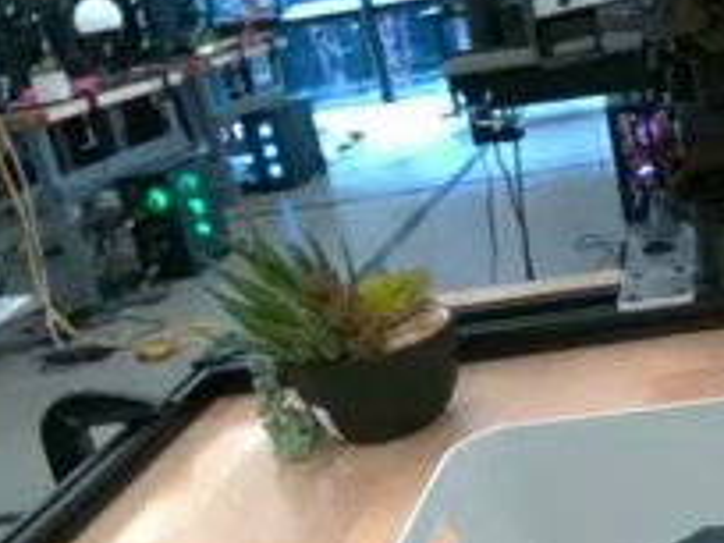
Input: Between the spot at pixel (19,8) and the spot at pixel (228,523), what's the distance (centimeters)? Format: JSON
Output: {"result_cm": 437}
Input: Let me know the depth of the spot at pixel (228,523). Give it in centimeters. Format: JSON
Output: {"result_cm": 62}
Input: The spot at pixel (590,438) closer than the spot at pixel (15,282)? Format: JSON
Output: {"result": true}
Input: the depth at the spot at pixel (37,94) (centimeters)? Format: JSON
Output: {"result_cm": 463}
